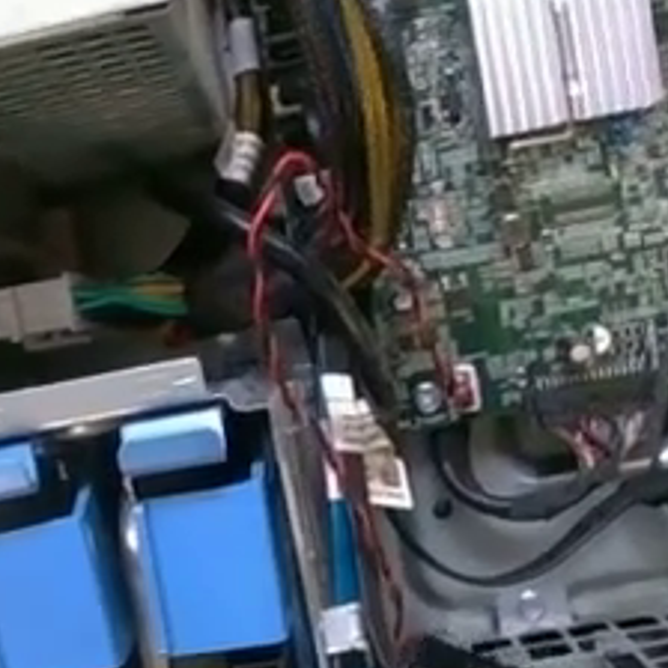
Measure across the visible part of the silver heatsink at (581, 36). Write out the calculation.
Physical size ~ 4.3 cm
Endpoints: (477, 56), (650, 23)
Size in pixels = sqrt((650 - 477)**2 + (56 - 23)**2) = 176 px
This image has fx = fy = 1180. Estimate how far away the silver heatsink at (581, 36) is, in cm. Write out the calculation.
Depth = focal length * physical size / size in pixels = 1180 * 4.3 / 176 = 28.8 cm
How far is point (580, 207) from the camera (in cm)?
30.8
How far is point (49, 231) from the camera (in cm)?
30.3
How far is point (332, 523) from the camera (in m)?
0.264
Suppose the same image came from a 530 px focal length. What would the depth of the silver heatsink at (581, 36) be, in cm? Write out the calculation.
Depth = focal length * physical size / size in pixels = 530 * 4.3 / 176 = 12.9 cm
